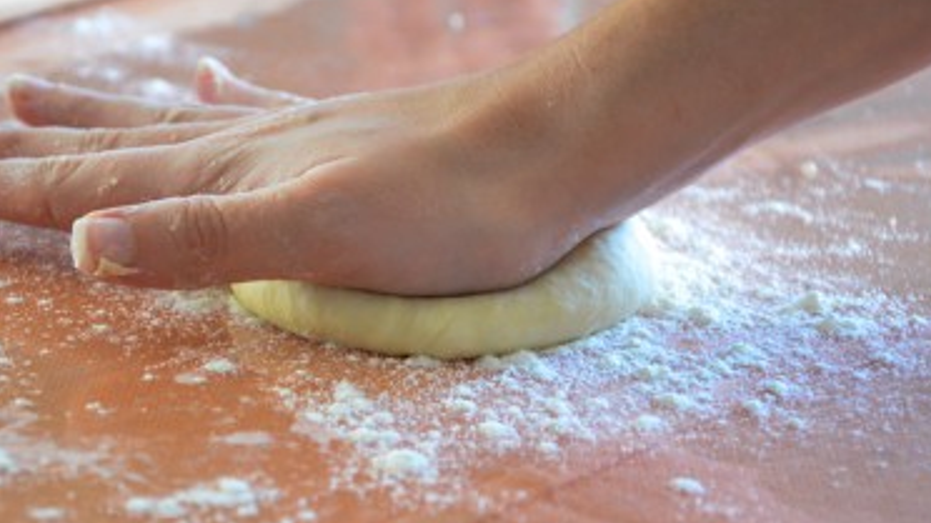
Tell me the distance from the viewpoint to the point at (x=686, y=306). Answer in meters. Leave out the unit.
0.695
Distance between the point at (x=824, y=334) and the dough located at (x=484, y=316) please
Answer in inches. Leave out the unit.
4.0
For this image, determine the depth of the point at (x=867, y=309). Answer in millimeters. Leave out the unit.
698
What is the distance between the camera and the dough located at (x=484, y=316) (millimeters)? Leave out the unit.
654
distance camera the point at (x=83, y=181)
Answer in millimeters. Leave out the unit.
688
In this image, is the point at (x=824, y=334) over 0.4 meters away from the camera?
Yep
